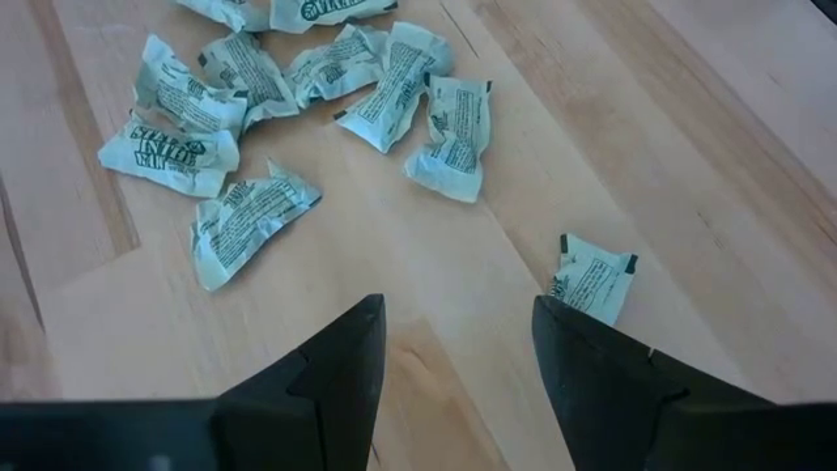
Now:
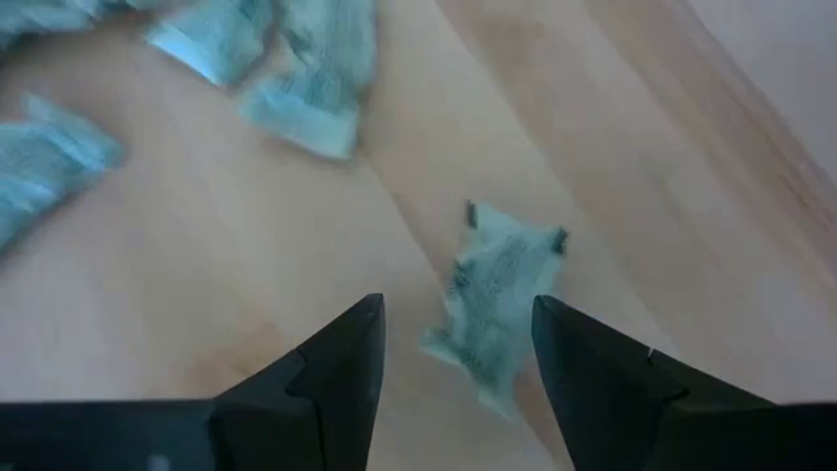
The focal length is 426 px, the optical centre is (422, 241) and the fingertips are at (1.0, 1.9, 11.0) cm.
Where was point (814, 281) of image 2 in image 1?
out of view
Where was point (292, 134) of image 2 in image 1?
[436, 186]
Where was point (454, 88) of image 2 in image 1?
[548, 152]
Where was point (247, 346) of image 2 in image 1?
[411, 333]
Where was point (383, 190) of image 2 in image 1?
[499, 226]
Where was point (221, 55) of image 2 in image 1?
[385, 131]
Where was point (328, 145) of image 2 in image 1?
[462, 194]
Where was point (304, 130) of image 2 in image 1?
[445, 183]
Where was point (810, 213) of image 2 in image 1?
out of view
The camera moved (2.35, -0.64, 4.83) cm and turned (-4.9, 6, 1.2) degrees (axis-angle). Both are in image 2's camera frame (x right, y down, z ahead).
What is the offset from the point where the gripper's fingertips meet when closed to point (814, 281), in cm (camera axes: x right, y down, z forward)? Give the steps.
In image 1: out of view, so can't triangulate
Estimated depth ≈ 12.8 cm
Right of the camera = (x - centre x) * depth / focal length = (814 - 422) * 12.8 / 426 = 11.8 cm
Down from the camera = (y - centre y) * depth / focal length = (281 - 241) * 12.8 / 426 = 1.2 cm
Offset = (right, down, depth) - fingertips = (11.8, 1.2, 12.8) - (1.0, 1.9, 11.0) = (10.8, -0.7, 1.8) cm
Between the fingers? no
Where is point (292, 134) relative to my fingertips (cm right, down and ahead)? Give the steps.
In image 1: (436, 186)
Lens distortion: small
With the camera's turn undone = (436, 186) rotated by (4.9, -6, -1.2) degrees = (390, 148)
Parallax in x = 390 - 292 = 98 px
Pixels from centre = 390 - 422 = -32 px
Depth = (focal length * move right - pixels from centre * move ahead) / parallax = (426 * 2.35 - (-32) * 4.83) / 98 = (1001.1 - (-154.56)) / 98 = 1155.66 / 98 = 11.8 cm
Right of the camera = (x - centre x) * depth / focal length = (292 - 422) * 11.8 / 426 = -3.6 cm
Down from the camera = (y - centre y) * depth / focal length = (134 - 241) * 11.8 / 426 = -3.0 cm
Offset = (right, down, depth) - fingertips = (-3.6, -3.0, 11.8) - (1.0, 1.9, 11.0) = (-4.6, -4.9, 0.8) cm
Between the fingers? no
